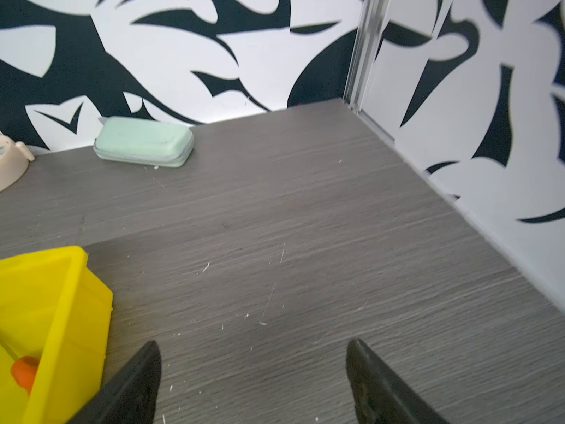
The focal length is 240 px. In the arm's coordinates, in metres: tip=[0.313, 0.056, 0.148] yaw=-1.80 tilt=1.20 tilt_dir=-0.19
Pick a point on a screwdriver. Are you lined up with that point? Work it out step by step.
Screwdriver: pixel (25, 367)
Where the gripper would land if lowered straight down: (273, 394)
Error right in the picture ≈ -0.218 m
Error up in the picture ≈ 0.021 m
Picture right, in the arm's axes = (cos(yaw), sin(yaw)) = (cos(-1.80), sin(-1.80)) = (-0.227, -0.974)
Picture up, in the arm's axes = (-sin(yaw), cos(yaw)) = (0.974, -0.227)
Move = error right * picture right + error up * picture up = -0.218 * (-0.227, -0.974) + 0.021 * (0.974, -0.227) = (0.070, 0.208) m
New position = tip + move = (0.313, 0.056) + (0.070, 0.208) = (0.383, 0.264) m
Distance to move = sqrt(0.070^2 + 0.208^2) = 0.219 m
Lined up (within 0.02 m)? 0.219 >= 0.02, so no
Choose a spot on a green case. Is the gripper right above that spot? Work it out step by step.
Green case: pixel (133, 140)
Where the gripper would land if lowered straight down: (273, 394)
Error right in the picture ≈ -0.208 m
Error up in the picture ≈ 0.313 m
Picture right, in the arm's axes = (cos(yaw), sin(yaw)) = (cos(-1.80), sin(-1.80)) = (-0.227, -0.974)
Picture up, in the arm's axes = (-sin(yaw), cos(yaw)) = (0.974, -0.227)
Move = error right * picture right + error up * picture up = -0.208 * (-0.227, -0.974) + 0.313 * (0.974, -0.227) = (0.352, 0.132) m
New position = tip + move = (0.313, 0.056) + (0.352, 0.132) = (0.665, 0.188) m
Distance to move = sqrt(0.352^2 + 0.132^2) = 0.376 m
Lined up (within 0.02 m)? 0.376 >= 0.02, so no
